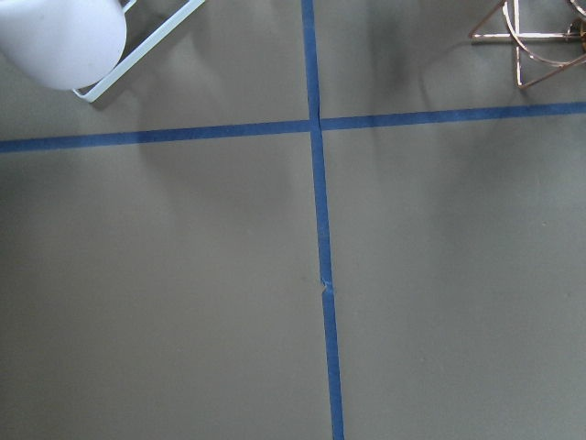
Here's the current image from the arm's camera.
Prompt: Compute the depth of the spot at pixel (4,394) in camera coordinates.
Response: 13.8 in

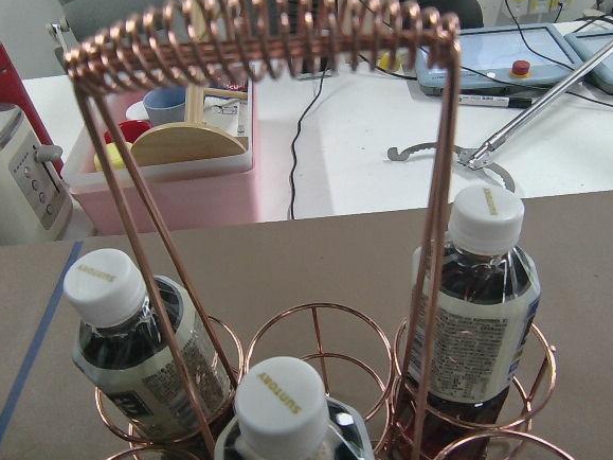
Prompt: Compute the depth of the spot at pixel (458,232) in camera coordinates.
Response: 8.6 in

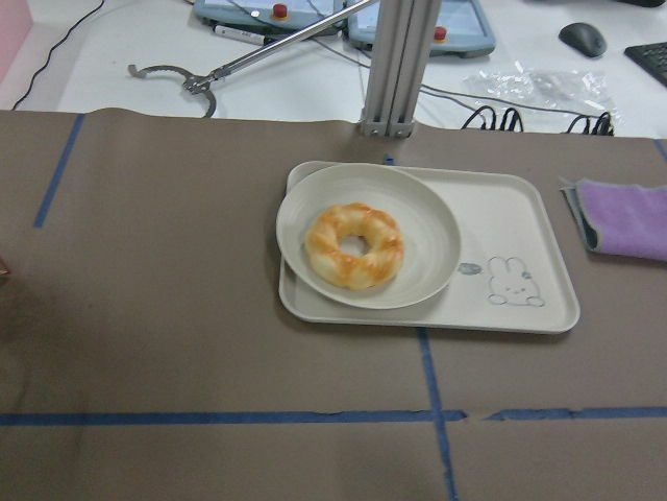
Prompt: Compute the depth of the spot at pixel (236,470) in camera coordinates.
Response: 15.4 in

